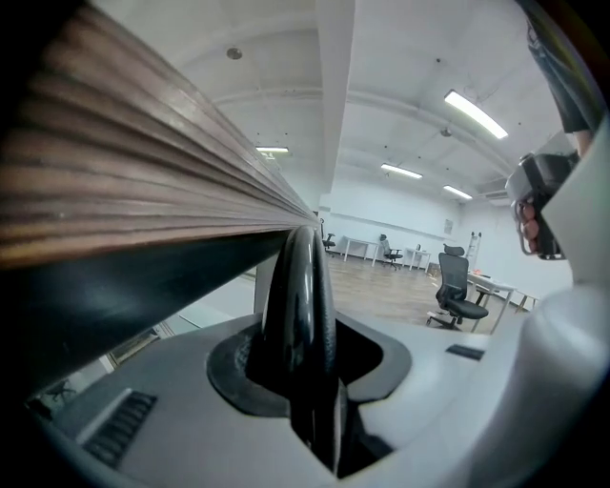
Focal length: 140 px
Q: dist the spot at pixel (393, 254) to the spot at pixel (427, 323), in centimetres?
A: about 320.8 centimetres
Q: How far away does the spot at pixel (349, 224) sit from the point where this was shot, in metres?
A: about 4.814 metres
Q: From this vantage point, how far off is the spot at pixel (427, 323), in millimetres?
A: about 1367 millimetres
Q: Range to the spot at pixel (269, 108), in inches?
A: about 95.4 inches
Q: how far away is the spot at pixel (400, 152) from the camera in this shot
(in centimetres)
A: about 306.4 centimetres
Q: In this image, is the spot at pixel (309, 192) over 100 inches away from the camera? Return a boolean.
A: true
